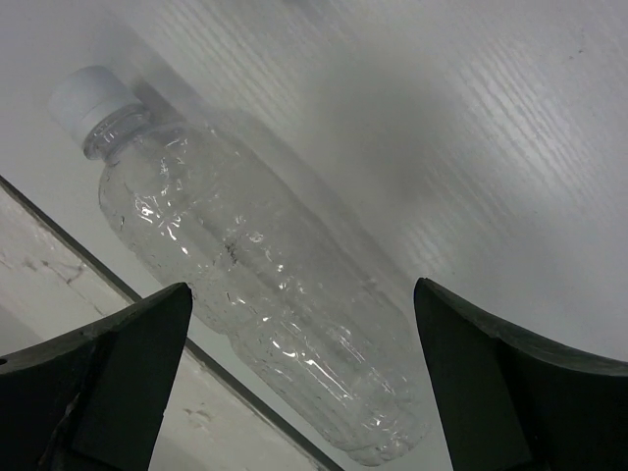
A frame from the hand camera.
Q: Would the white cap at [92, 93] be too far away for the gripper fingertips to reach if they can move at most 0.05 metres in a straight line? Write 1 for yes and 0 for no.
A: 1
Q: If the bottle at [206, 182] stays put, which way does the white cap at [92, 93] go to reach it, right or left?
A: Right.
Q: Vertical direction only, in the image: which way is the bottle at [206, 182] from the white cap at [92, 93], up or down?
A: Down.
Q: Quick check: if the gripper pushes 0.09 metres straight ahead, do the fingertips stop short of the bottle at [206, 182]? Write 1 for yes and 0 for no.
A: 0
